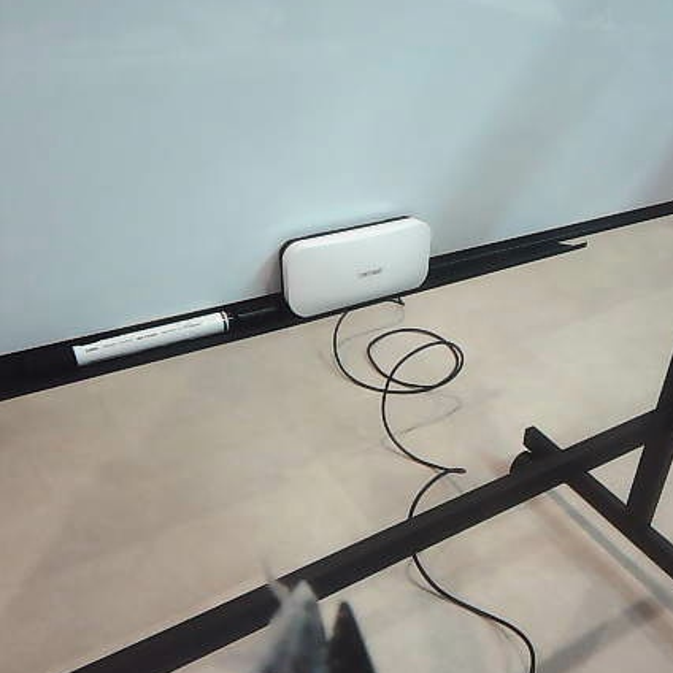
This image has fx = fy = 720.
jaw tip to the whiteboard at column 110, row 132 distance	43.0 cm.
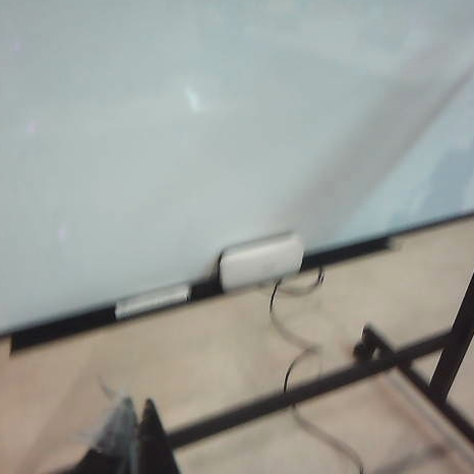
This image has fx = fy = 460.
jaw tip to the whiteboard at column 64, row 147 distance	44.5 cm.
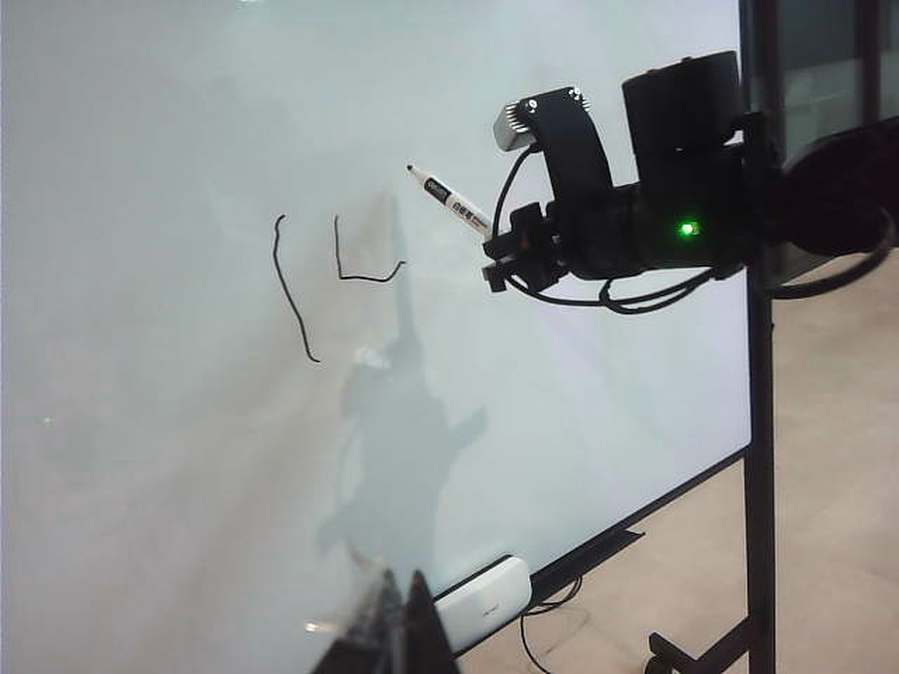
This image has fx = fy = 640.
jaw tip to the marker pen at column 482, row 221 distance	44.1 cm.
